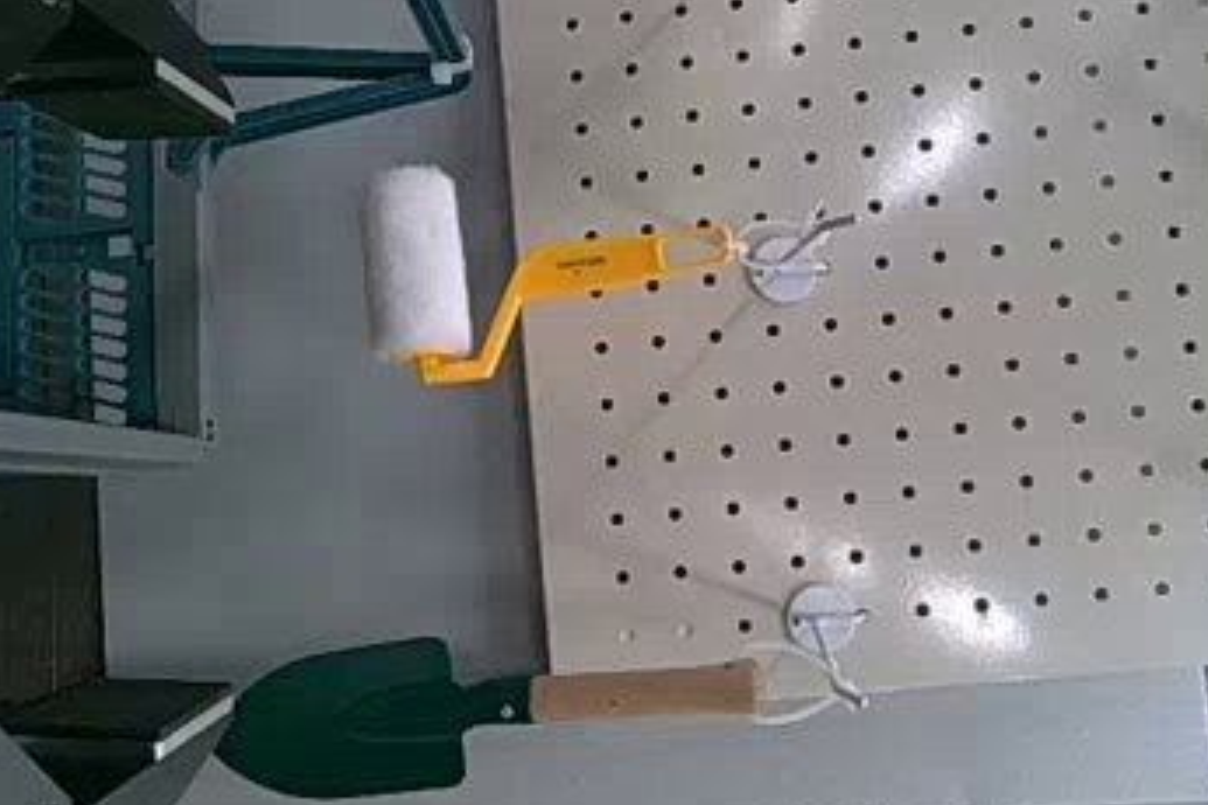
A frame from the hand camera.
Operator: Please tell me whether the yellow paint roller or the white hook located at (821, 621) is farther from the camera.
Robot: The white hook.
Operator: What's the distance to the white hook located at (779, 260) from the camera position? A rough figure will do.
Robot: Roughly 0.36 m.
